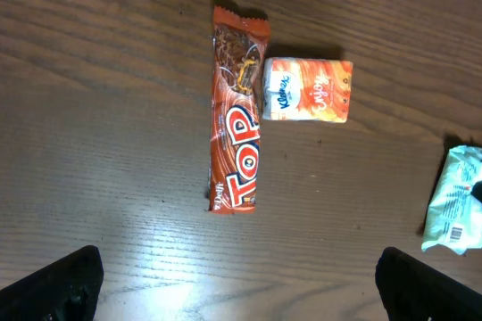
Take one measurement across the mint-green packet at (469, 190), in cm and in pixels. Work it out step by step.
Real size ≈ 12.1 cm
Endpoints: (454, 251), (480, 148)
Apparent size = √((480 − 454)² + (251 − 148)²) = 106 px
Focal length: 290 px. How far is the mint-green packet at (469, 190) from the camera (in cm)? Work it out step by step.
Distance from the camera = focal length × real size ÷ apparent size = 290 × 12.1 ÷ 106 = 33.1 cm
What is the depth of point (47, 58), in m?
0.23
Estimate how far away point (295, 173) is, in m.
0.29
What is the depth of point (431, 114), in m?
0.31
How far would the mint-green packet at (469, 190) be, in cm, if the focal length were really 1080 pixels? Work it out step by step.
Distance from the camera = focal length × real size ÷ apparent size = 1080 × 12.1 ÷ 106 = 123.3 cm
